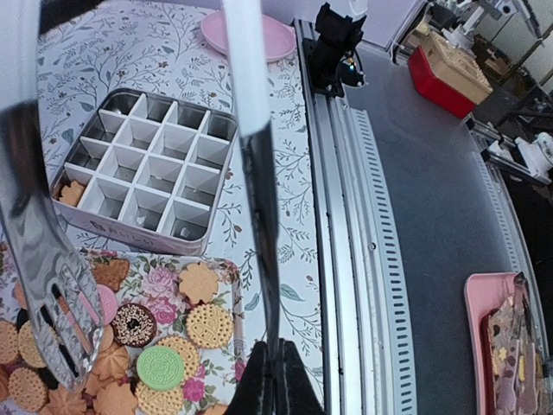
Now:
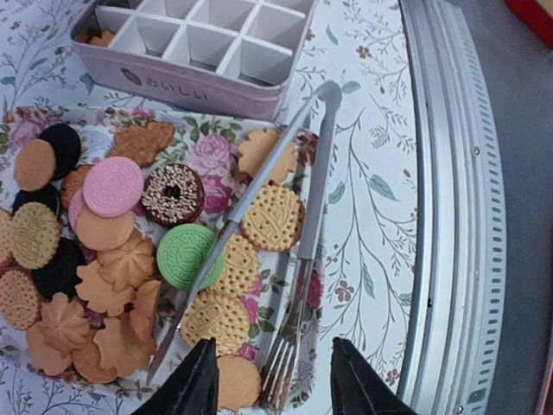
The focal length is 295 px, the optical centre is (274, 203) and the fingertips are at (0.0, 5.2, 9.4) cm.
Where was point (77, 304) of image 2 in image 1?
[76, 390]
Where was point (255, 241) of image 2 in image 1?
[200, 345]
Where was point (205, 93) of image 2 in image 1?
[151, 241]
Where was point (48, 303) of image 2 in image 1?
[55, 389]
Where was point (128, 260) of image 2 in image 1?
[110, 359]
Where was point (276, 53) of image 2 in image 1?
[198, 209]
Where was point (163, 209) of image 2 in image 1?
[129, 336]
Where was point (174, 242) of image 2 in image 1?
[146, 359]
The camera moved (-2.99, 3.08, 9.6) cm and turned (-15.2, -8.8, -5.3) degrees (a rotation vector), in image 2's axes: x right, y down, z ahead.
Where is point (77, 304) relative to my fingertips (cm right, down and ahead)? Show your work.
Match in image 1: (76, 390)
Lens distortion: too large to triangulate
Estimated depth ≈ 15.9 cm
Right of the camera ≈ -13.2 cm
Down from the camera ≈ 6.8 cm
Offset = (right, down, depth) − fingertips = (-13.2, 6.8, 15.9) − (0.0, 5.2, 9.4) = (-13.2, 1.6, 6.5) cm
Would closing now pinch that exact spot? no
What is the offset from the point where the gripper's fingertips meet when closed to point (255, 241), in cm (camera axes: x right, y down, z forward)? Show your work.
Match in image 1: (200, 345)
Lens distortion: too large to triangulate
Estimated depth ≈ 19.9 cm
Right of the camera = (x − centre x) × depth ÷ focal length = (255 − 274) × 19.9 ÷ 295 = -1.3 cm
Down from the camera = (y − centre y) × depth ÷ focal length = (241 − 203) × 19.9 ÷ 295 = 2.6 cm
Offset = (right, down, depth) − fingertips = (-1.3, 2.6, 19.9) − (0.0, 5.2, 9.4) = (-1.3, -2.6, 10.5) cm
Would closing now pinch that exact spot? no
